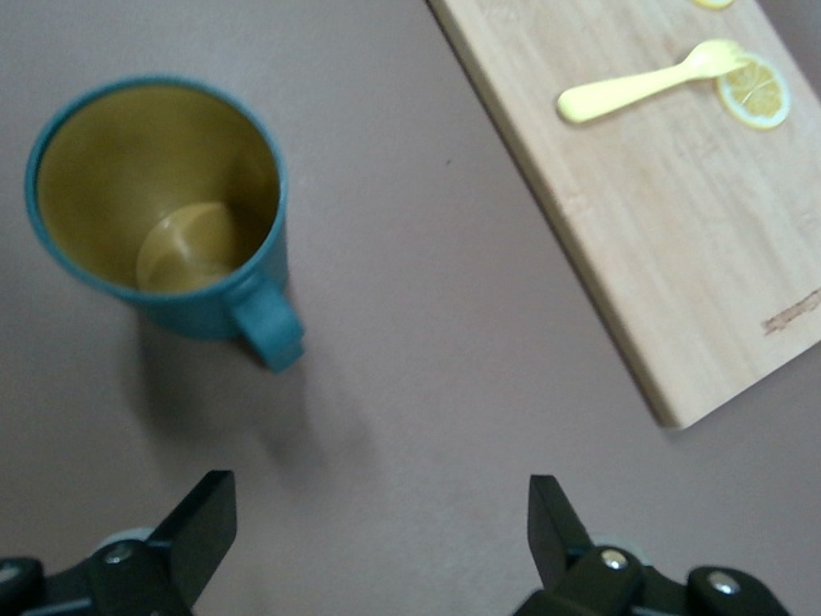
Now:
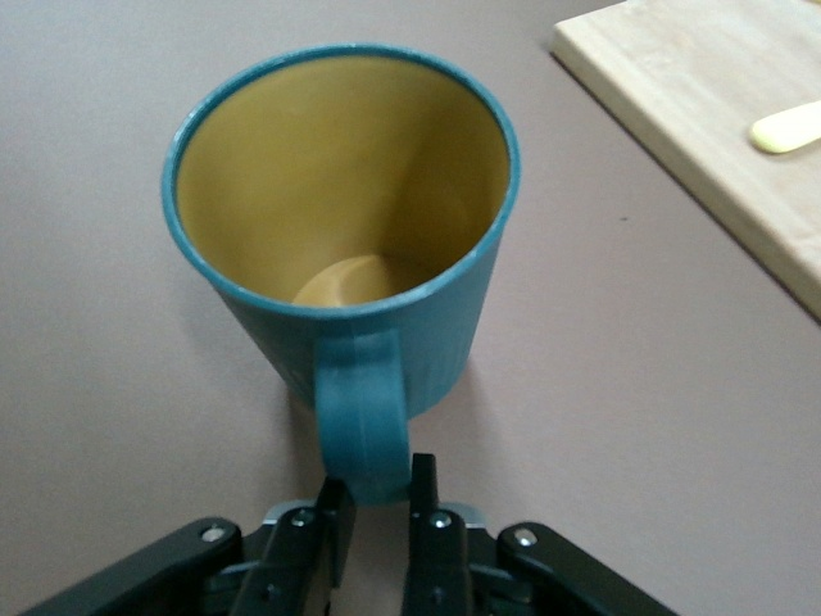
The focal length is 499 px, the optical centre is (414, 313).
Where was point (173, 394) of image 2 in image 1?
[54, 284]
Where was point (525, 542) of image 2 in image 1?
on the gripper
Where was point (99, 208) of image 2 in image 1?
out of view
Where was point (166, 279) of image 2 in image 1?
hidden
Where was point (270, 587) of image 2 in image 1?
on the gripper
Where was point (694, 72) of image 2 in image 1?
[532, 32]
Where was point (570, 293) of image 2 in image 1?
[392, 222]
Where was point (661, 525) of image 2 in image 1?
[423, 395]
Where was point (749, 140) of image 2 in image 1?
[555, 107]
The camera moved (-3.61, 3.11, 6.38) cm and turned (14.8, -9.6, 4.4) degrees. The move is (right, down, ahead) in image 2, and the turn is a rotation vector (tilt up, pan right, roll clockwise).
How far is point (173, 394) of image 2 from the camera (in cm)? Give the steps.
Match in image 1: (54, 284)
Lens distortion: small
Corrected for the turn = (54, 284) rotated by (-14.8, 9.6, -4.4) degrees = (165, 434)
Disparity in y = 434 - 394 = 40 px
Pixels from centre = 434 - 313 = 121 px
Depth = (focal length * move down - pixels from centre * move ahead) / disparity = (499 * 3.11 - 121 * 6.38) / 40 = (1551.89 - 771.98) / 40 = 779.91 / 40 = 19.5 cm
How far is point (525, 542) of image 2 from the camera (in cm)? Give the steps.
Match in image 1: it moves with the camera, so can't triangulate
Depth by eye ~ 10.8 cm
